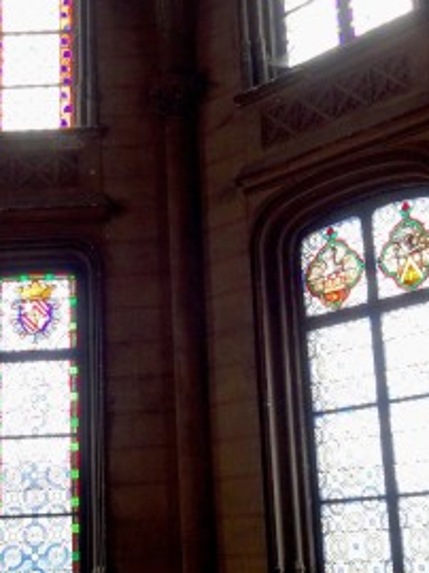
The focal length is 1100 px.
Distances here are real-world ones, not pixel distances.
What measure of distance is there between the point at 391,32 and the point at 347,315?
6.82 ft

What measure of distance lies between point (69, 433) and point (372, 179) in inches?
126

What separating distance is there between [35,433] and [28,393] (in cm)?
34

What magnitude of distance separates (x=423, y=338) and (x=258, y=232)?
1.62m

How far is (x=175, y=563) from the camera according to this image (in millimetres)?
8336

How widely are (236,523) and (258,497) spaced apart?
0.92 ft

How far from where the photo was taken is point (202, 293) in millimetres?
8808

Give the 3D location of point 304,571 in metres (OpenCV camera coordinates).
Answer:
(0.65, 2.06, 7.94)

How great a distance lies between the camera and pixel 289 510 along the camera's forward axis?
26.6ft

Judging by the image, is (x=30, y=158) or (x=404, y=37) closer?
(x=404, y=37)

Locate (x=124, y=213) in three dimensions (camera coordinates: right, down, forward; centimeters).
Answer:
(-76, -62, 920)

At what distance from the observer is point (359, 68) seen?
8.13m

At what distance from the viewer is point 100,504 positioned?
28.0 feet

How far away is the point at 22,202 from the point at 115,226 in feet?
2.72

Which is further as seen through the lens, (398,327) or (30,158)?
(30,158)

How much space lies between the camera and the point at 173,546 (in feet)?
27.5

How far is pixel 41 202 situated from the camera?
9214 mm

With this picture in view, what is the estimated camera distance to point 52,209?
913 cm

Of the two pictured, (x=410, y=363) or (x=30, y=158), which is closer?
(x=410, y=363)

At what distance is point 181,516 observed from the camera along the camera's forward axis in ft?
27.1

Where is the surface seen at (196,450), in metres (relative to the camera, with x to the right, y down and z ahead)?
(-0.14, 1.26, 8.39)
